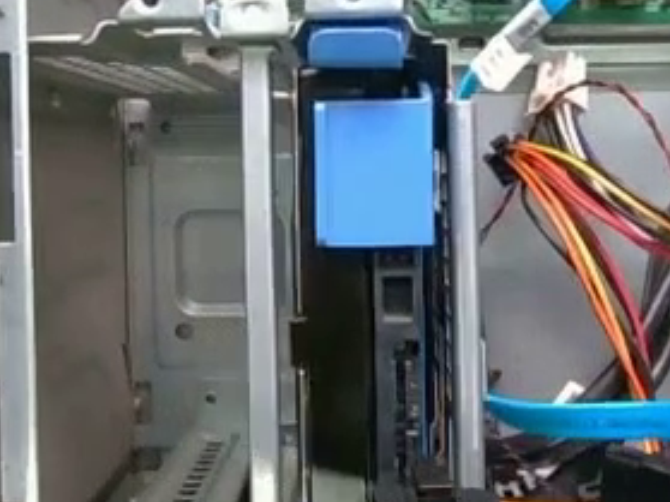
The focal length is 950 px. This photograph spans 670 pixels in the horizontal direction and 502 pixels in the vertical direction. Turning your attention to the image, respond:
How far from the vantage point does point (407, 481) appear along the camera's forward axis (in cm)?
17.5

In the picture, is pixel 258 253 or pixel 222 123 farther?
pixel 222 123

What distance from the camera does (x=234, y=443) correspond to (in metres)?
0.310

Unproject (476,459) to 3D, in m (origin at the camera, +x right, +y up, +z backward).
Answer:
(0.027, -0.039, -0.181)

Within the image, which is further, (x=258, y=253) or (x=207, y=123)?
(x=207, y=123)

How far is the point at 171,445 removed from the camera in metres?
0.331

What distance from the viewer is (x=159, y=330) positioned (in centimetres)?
32.9

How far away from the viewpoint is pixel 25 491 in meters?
0.166

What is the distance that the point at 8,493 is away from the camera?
166 mm

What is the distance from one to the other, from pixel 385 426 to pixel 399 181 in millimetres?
45

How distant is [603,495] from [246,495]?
0.493ft

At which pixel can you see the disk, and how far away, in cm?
(378, 373), 17.6 cm

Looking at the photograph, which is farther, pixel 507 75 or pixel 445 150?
pixel 507 75

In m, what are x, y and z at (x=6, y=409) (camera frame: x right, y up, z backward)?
(-0.055, -0.026, -0.165)

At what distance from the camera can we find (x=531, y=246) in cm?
32.1

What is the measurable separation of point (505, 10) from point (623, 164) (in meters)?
0.065

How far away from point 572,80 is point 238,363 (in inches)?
5.73

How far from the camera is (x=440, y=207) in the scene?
176 millimetres
